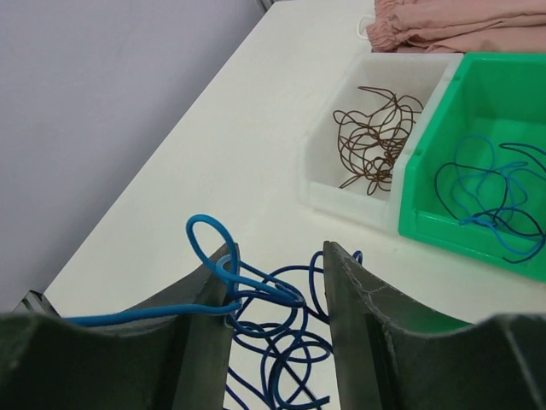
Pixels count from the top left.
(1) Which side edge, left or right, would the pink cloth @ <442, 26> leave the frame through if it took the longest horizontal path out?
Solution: left
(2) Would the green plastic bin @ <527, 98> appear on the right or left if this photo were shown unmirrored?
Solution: right
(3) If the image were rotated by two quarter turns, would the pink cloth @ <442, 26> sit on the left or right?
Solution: left
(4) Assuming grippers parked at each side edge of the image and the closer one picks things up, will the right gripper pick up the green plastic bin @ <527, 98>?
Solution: yes
